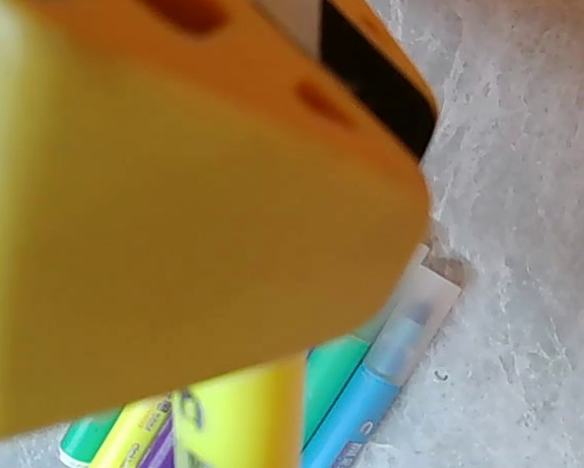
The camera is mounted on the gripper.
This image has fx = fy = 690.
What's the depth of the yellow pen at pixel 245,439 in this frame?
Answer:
It's 0.068 metres away.
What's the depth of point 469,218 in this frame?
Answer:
It's 0.214 metres away.
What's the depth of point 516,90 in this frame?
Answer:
It's 0.215 metres away.
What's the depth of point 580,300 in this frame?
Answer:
It's 0.198 metres away.
